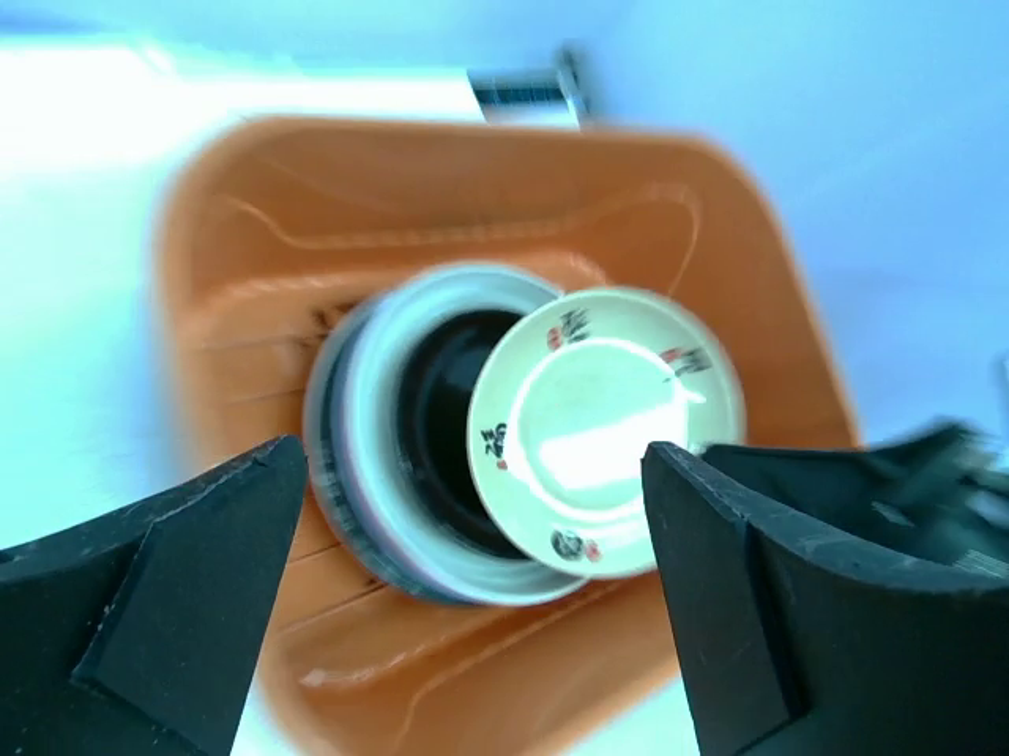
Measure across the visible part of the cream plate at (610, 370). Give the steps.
Real size ≈ 15.7 cm
Opposite edges: (515, 543), (678, 305)
Size in the image = √((678 − 515)² + (543 − 305)²) = 288 px
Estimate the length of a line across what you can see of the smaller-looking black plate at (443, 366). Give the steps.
Real size ≈ 12.7 cm
Opposite edges: (456, 317), (462, 539)
Size in the image = √((462 − 456)² + (539 − 317)²) = 222 px
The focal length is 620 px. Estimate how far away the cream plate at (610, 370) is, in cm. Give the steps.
Depth = focal length × real size ÷ size in the image = 620 × 15.7 ÷ 288 = 33.8 cm
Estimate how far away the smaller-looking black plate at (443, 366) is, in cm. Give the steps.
Depth = focal length × real size ÷ size in the image = 620 × 12.7 ÷ 222 = 35.5 cm
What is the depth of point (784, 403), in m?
0.428
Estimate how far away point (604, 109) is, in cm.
65.0
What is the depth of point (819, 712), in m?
0.071
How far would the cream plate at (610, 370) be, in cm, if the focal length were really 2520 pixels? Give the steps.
Depth = focal length × real size ÷ size in the image = 2520 × 15.7 ÷ 288 = 137.4 cm
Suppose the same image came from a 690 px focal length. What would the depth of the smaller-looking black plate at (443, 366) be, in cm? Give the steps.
Depth = focal length × real size ÷ size in the image = 690 × 12.7 ÷ 222 = 39.5 cm
